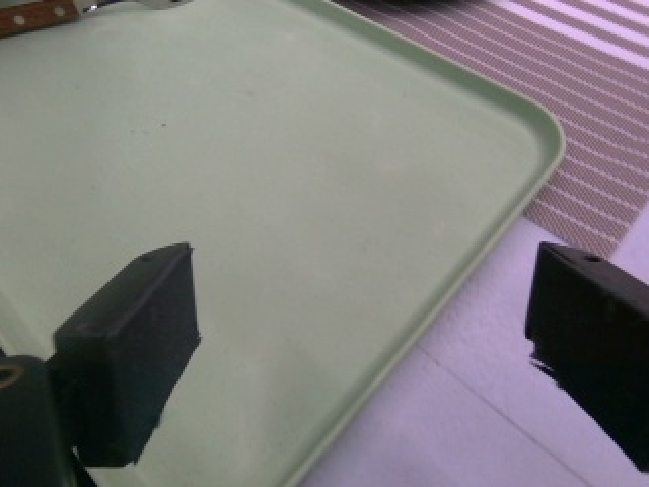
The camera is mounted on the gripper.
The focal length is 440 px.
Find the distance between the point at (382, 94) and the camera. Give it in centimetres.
26.4 cm

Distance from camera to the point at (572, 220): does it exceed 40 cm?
no

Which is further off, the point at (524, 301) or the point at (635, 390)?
the point at (524, 301)

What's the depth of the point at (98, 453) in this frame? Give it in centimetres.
6.9 cm

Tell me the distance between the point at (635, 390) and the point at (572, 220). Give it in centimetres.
16.7 cm

